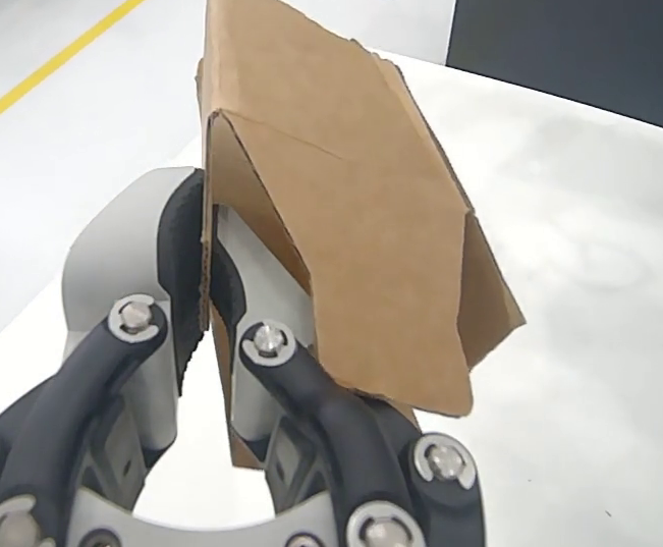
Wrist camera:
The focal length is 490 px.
(1) In this picture, how far from the camera is the carton at column 339, row 203 in inches?
Solution: About 4.6 in
(2) Quick one: depth of the black panel at column 637, row 18 in inches?
Solution: About 40.2 in
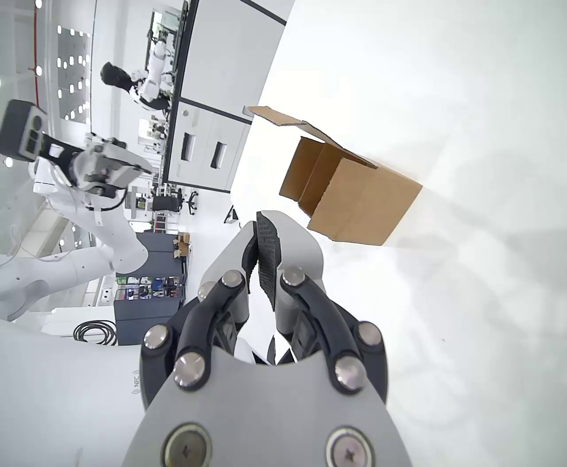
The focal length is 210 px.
(3) In this picture, how far from the camera is the point at column 295, row 328 in inches?
Solution: About 3.3 in
(4) Quick one: depth of the carton at column 355, row 198 in inches?
Solution: About 7.3 in
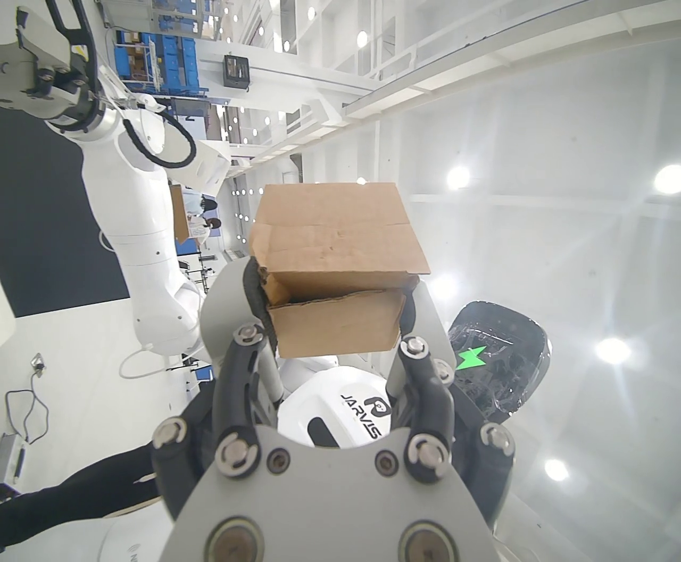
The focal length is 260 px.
(5) In this picture, how far from the camera is the carton at column 338, row 266 in inches?
Solution: About 4.2 in
(6) Quick one: depth of the point at column 364, row 131 in inches?
Solution: About 281.8 in
